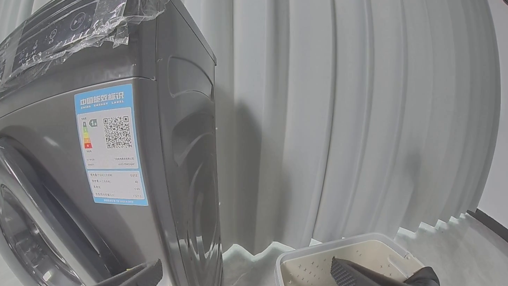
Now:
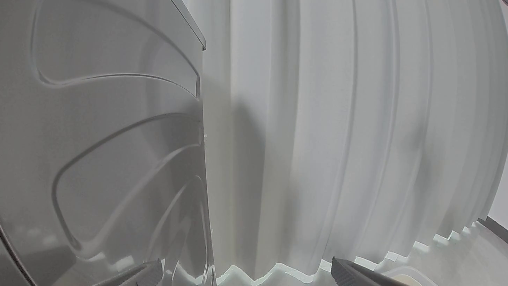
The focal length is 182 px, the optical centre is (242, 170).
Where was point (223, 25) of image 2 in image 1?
[228, 43]
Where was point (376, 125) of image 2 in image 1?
[353, 122]
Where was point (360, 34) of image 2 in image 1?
[341, 46]
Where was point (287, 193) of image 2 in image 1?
[280, 179]
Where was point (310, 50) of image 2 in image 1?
[298, 62]
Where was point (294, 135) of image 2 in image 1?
[285, 131]
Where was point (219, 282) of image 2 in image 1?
[224, 257]
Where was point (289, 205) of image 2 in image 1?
[282, 189]
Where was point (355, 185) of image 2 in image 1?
[337, 172]
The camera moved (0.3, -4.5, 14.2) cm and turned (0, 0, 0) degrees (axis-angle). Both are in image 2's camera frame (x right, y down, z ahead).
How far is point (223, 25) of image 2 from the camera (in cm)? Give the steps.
Same point in image 1: (228, 43)
Lens distortion: too large to triangulate
Depth ~ 44.4 cm
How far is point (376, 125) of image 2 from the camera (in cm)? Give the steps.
Same point in image 1: (353, 122)
Lens distortion: too large to triangulate
Depth ~ 51.7 cm
